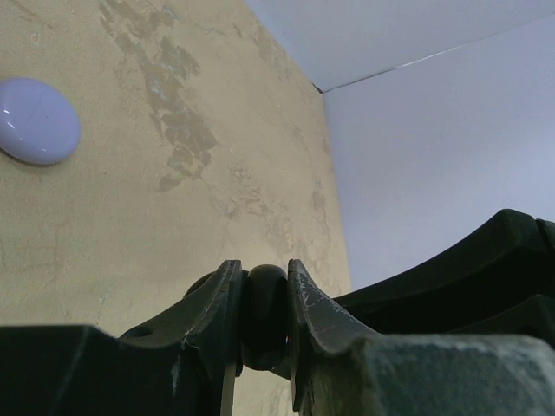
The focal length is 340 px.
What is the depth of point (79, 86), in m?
0.24
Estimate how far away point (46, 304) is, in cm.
19.4
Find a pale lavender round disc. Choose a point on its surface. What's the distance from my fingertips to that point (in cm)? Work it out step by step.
Where the fingertips would meet: pixel (263, 267), depth ≈ 14.8 cm
Pale lavender round disc: pixel (39, 120), depth ≈ 19.0 cm
Forward = object depth - fingertip depth = 19.0 - 14.8 = 4.2 cm
Right of the fingertips ≈ -13.0 cm
Down from the fingertips ≈ -7.6 cm
Total distance = sqrt(forward^2 + right^2 + down^2) = sqrt(4.2^2 + (-13.0)^2 + (-7.6)^2) = 15.6 cm
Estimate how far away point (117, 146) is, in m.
0.26
